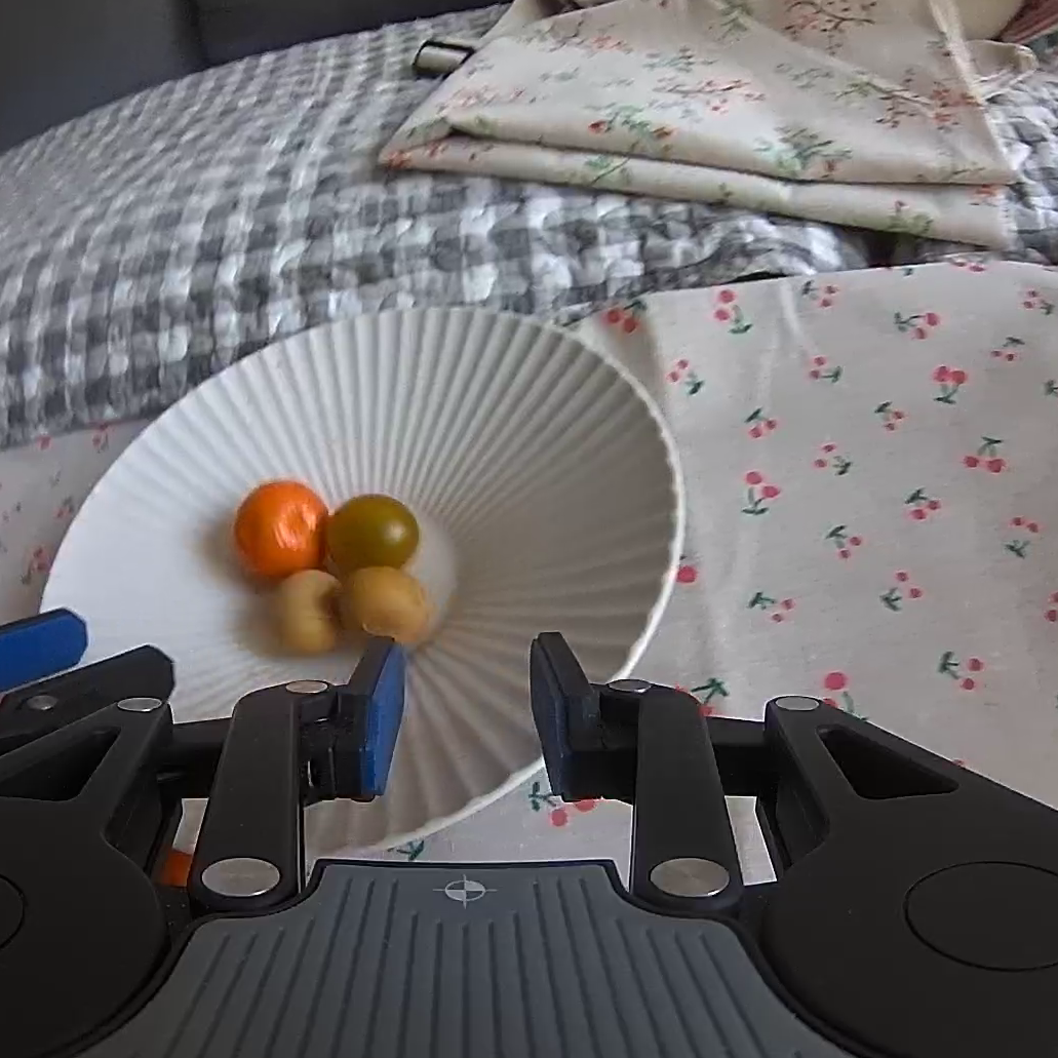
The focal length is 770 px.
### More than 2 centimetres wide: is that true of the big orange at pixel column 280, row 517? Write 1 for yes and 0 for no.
1

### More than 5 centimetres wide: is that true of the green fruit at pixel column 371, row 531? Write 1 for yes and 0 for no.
0

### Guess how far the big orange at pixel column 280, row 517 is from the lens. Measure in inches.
10.0 inches

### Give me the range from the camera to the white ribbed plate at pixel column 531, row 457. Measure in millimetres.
253 millimetres

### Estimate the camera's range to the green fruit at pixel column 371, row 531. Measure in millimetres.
246 millimetres

